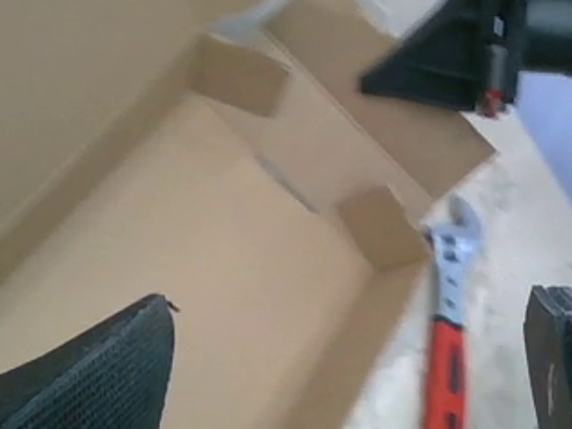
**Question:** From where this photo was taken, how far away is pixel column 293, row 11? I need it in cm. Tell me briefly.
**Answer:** In this image, the depth of pixel column 293, row 11 is roughly 49.6 cm.

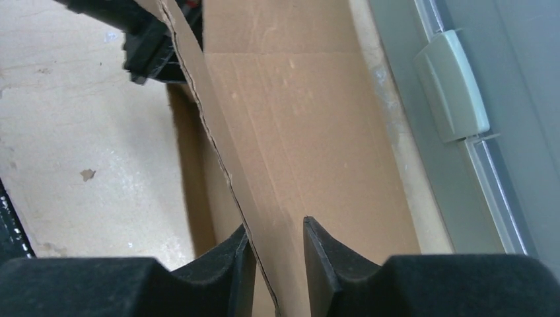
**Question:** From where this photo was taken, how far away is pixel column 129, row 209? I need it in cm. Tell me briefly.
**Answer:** In this image, the depth of pixel column 129, row 209 is roughly 33.1 cm.

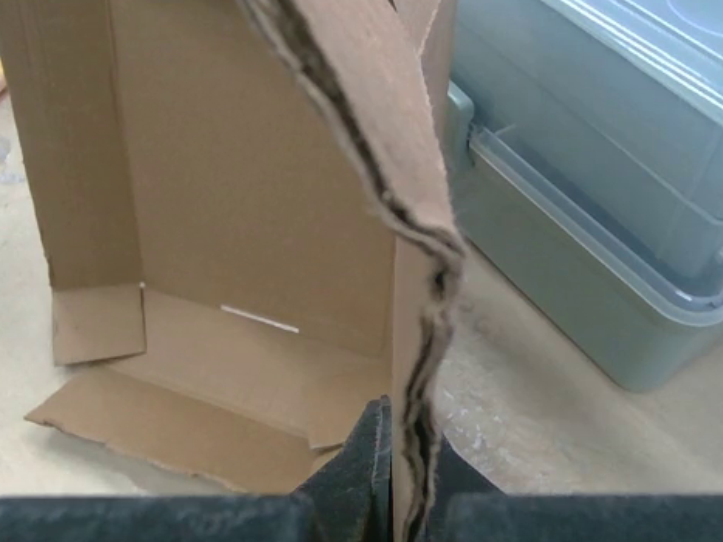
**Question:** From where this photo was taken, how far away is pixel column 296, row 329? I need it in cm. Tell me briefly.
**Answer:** In this image, the depth of pixel column 296, row 329 is roughly 44.4 cm.

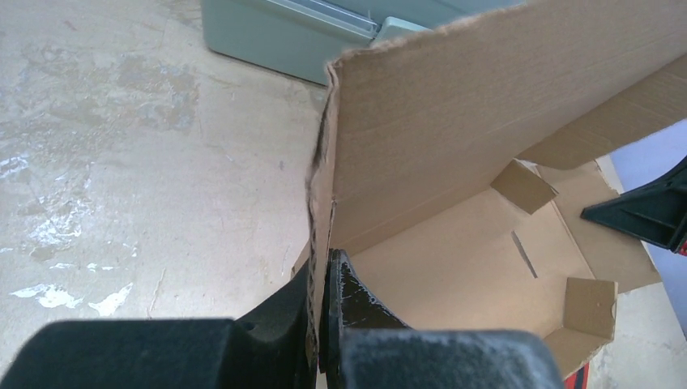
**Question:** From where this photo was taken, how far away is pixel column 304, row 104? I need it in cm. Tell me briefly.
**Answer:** In this image, the depth of pixel column 304, row 104 is roughly 40.9 cm.

